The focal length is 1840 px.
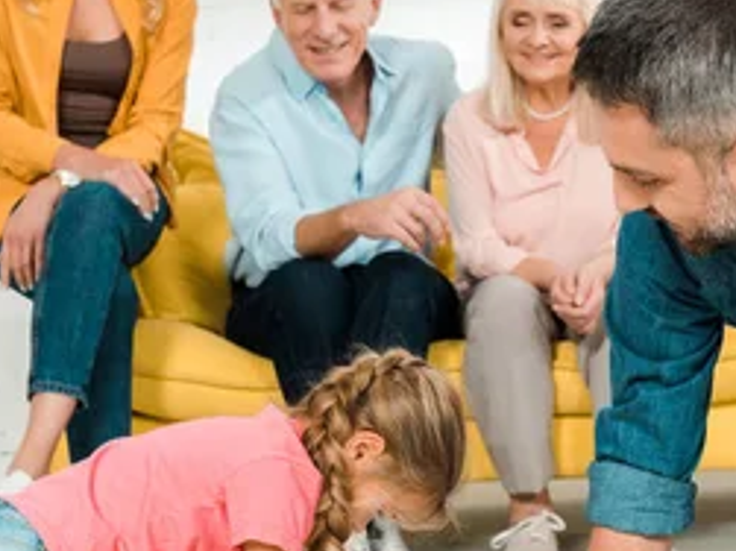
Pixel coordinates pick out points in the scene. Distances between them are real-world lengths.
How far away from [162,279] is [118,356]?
51cm

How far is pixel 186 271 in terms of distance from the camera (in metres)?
3.63

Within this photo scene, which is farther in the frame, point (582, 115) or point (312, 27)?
point (312, 27)

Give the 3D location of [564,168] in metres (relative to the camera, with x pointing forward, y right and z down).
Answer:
(3.33, 0.36, -0.19)

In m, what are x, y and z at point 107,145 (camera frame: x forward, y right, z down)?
(3.27, -0.45, -0.23)

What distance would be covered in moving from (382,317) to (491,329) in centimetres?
18

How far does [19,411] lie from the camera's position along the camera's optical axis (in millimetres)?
4661

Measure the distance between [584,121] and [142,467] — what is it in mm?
665

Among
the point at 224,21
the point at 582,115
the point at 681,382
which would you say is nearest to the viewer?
the point at 582,115

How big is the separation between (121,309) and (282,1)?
0.64 m

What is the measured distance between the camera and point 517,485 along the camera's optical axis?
3.08 metres

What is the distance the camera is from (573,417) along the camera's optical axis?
10.3 feet

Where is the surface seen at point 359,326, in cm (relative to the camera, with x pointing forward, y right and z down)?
(313, -1, 9)

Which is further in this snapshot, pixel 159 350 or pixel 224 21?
pixel 224 21

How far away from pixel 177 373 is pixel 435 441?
1419mm

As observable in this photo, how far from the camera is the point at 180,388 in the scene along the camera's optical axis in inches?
126

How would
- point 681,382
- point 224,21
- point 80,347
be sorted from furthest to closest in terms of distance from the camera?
point 224,21 > point 80,347 > point 681,382

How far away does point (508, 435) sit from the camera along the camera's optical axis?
3.06 meters

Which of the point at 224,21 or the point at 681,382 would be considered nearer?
the point at 681,382

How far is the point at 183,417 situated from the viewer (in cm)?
320

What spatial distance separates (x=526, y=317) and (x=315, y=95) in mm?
612

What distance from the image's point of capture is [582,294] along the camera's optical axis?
3.08 m

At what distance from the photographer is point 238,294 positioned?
336cm
